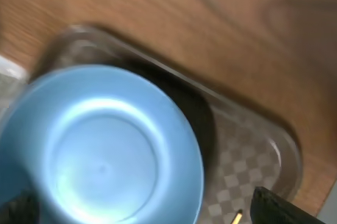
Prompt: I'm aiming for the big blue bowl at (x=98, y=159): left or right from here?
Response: left

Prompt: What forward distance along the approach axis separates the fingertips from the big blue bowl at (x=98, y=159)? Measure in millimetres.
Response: 148

